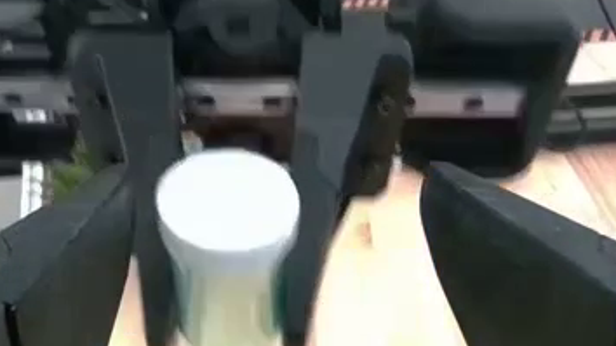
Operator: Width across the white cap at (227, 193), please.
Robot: roughly 1.0 inches
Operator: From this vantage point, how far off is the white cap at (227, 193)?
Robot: roughly 4.1 inches
